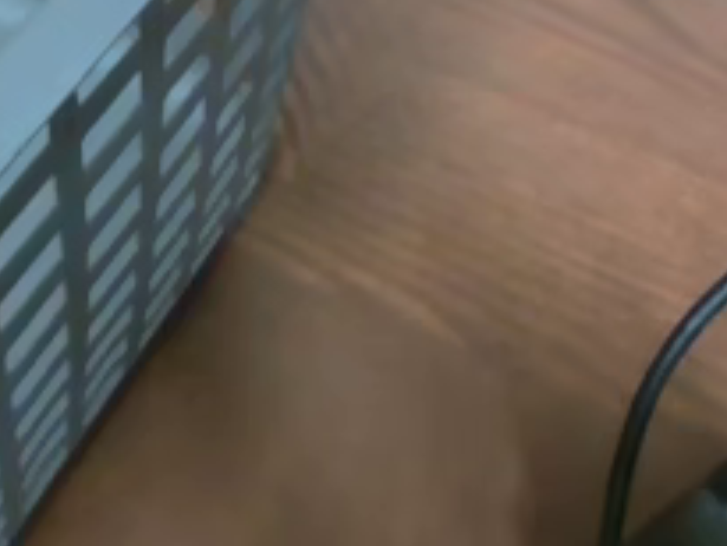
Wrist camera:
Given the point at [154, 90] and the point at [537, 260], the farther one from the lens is the point at [537, 260].
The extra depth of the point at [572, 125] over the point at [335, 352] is 85 mm.
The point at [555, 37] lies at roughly 604 mm from the camera.
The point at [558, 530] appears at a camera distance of 456 mm.
